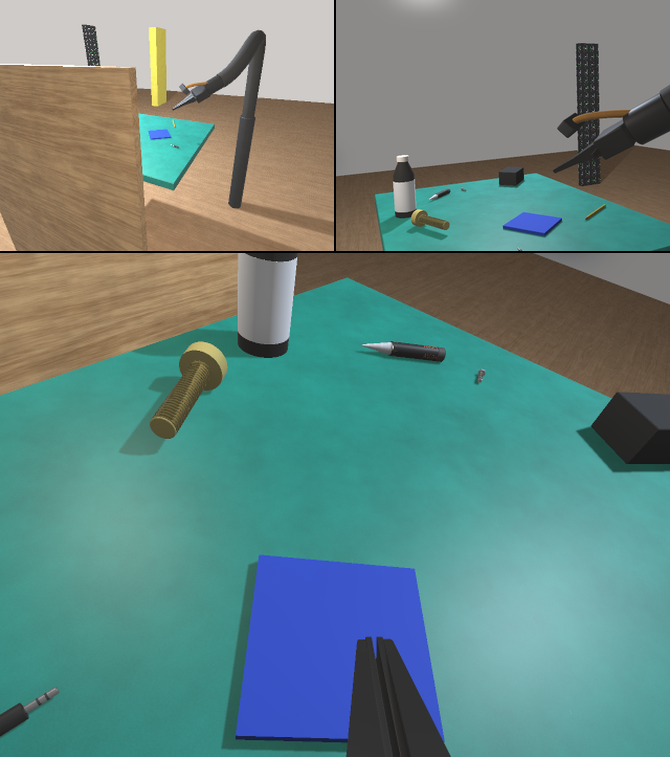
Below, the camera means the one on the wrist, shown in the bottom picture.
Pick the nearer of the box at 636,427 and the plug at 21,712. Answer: The plug is the nearer one.
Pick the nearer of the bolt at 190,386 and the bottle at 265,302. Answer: The bolt is the nearer one.
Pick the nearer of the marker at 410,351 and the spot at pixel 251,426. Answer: The spot at pixel 251,426 is the nearer one.
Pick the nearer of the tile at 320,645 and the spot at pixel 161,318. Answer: The tile at 320,645 is the nearer one.
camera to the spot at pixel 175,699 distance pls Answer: 20.6 centimeters.
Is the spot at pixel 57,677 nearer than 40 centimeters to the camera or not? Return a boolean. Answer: true
